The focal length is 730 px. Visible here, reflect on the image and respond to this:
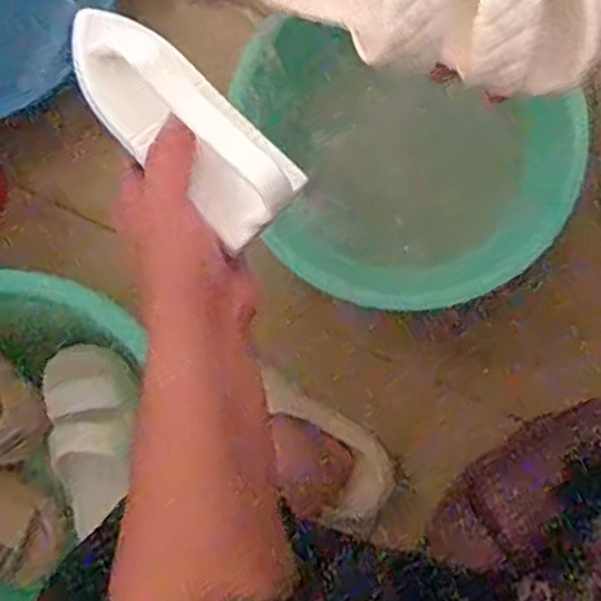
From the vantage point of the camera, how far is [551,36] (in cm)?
33.6

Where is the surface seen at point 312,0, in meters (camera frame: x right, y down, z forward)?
(0.006, -0.168, 0.380)

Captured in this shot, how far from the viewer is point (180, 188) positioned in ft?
1.133

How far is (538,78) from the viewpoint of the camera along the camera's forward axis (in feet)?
1.150

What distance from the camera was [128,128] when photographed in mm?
351

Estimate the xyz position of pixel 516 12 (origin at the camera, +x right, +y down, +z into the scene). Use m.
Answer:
(0.104, -0.140, 0.329)

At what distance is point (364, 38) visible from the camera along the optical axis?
37.5 cm

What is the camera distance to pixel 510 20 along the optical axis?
33.1cm

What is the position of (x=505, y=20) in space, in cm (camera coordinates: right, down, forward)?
(10.0, -13.7, 33.1)

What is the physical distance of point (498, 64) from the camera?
349 mm

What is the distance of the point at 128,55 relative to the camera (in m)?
0.326

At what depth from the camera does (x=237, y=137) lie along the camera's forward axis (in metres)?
0.334
